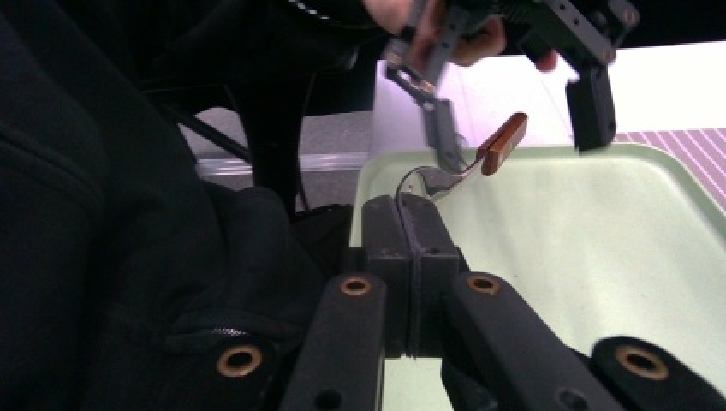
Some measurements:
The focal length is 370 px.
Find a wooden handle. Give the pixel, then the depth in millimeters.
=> 502,144, 198 mm
